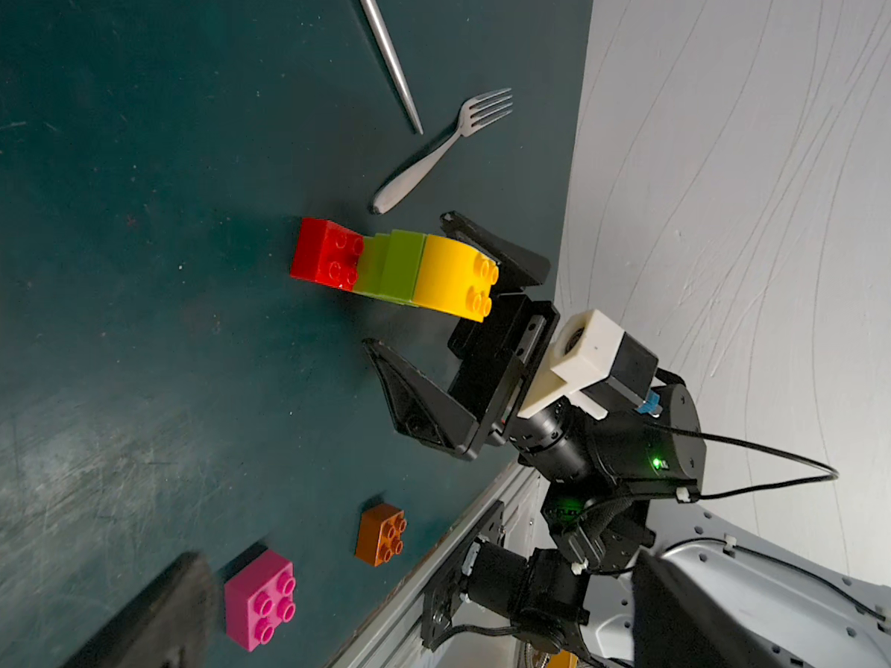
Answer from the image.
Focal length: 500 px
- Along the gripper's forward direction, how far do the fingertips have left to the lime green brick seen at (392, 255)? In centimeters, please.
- Looks like 16.6 centimeters.
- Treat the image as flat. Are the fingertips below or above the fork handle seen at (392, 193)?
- In the image, the fingertips are below the fork handle seen at (392, 193).
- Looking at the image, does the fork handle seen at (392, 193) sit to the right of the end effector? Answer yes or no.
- no
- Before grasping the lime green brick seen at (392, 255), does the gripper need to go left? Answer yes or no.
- yes
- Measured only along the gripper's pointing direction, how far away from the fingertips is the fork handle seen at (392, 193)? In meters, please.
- 0.275 meters forward.
